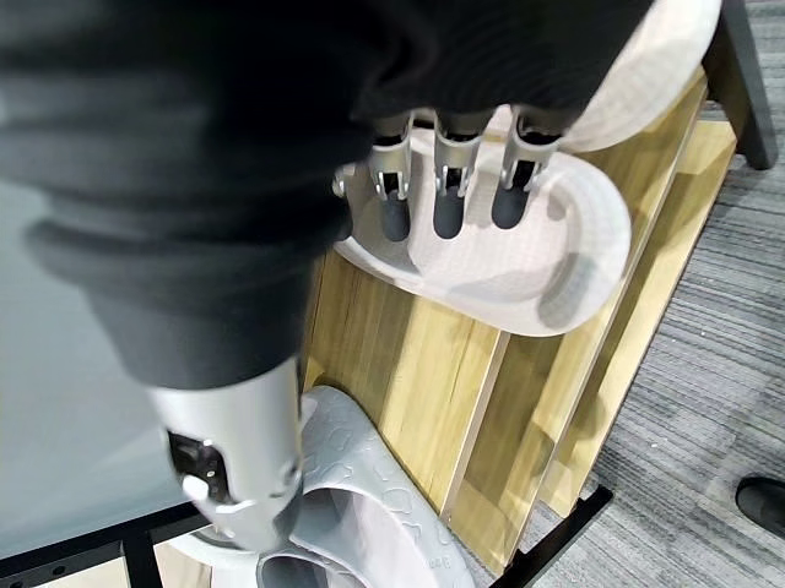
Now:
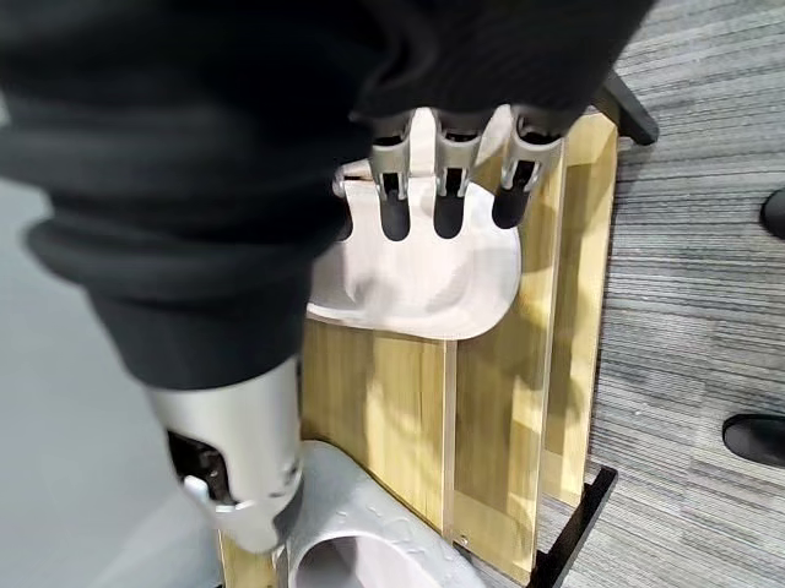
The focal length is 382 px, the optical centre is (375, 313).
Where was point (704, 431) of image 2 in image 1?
[718, 483]
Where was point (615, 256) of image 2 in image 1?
[684, 281]
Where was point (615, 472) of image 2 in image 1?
[611, 495]
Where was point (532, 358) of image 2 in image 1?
[572, 365]
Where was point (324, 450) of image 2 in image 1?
[342, 400]
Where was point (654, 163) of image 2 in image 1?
[760, 192]
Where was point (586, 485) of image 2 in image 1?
[580, 500]
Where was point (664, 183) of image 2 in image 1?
[764, 217]
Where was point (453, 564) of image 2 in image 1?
[446, 548]
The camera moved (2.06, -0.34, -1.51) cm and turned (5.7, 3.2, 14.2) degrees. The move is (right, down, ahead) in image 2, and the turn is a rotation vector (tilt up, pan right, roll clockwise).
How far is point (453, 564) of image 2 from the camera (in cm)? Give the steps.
Match in image 1: (446, 548)
Lens distortion: small
Corrected for the turn = (446, 548) rotated by (-5.7, -3.2, -14.2) degrees = (491, 576)
Disparity in x = 491 − 453 = 38 px
Pixels from centre = 491 − 375 = 116 px
Depth = (focal length × move right − pixels from centre × move ahead) / disparity = (382 × 2.06 − 116 × (-1.51)) / 38 = (786.92 − (-175.16)) / 38 = 962.08 / 38 = 25.3 cm
